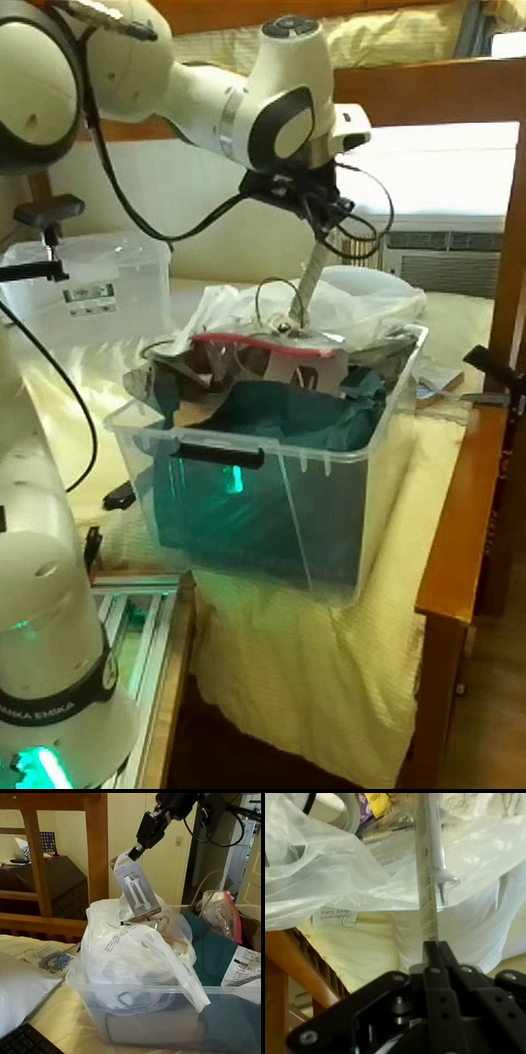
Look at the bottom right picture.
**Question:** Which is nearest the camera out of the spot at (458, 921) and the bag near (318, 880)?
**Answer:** The bag near (318, 880) is nearer the lens.

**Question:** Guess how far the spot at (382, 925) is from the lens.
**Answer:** Close to 80.8 cm.

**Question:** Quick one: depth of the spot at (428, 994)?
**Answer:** It's roughly 10.0 cm from the lens.

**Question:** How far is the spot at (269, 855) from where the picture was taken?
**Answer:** It's about 25.6 cm away.

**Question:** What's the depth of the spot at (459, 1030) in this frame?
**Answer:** About 8.0 cm.

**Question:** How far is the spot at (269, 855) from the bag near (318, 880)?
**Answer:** It's about 5.1 cm.

